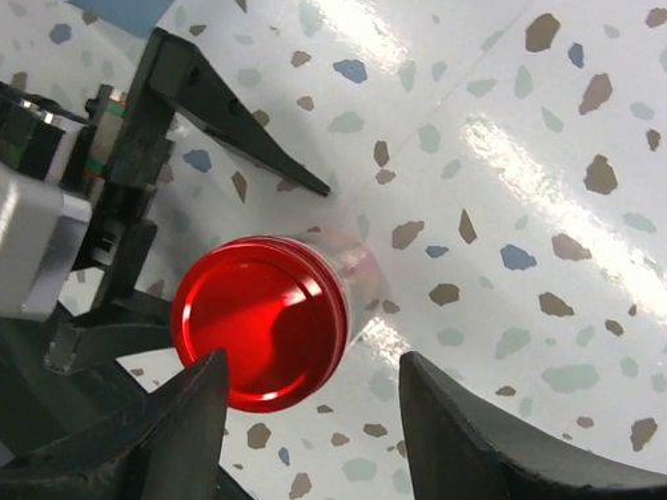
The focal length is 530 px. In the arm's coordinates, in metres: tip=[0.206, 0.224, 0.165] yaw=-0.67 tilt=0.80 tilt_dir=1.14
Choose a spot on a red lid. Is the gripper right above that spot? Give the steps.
Red lid: at (260, 298)
Spot straight below the gripper: (329, 346)
Error right in the picture ≈ -0.024 m
Error up in the picture ≈ 0.016 m
Picture right, in the arm's axes = (cos(yaw), sin(yaw)) = (cos(-0.67), sin(-0.67)) = (0.784, -0.621)
Picture up, in the arm's axes = (-sin(yaw), cos(yaw)) = (0.621, 0.784)
Move = error right × picture right + error up × picture up = -0.024 × (0.784, -0.621) + 0.016 × (0.621, 0.784) = (-0.009, 0.027) m
Goal = tip + move = (0.206, 0.224) + (-0.009, 0.027) = (0.197, 0.251) m
Distance to move = √((-0.009)² + 0.027²) = 0.028 m
Lined up (within 0.02 m)? 0.028 ≥ 0.02, so no
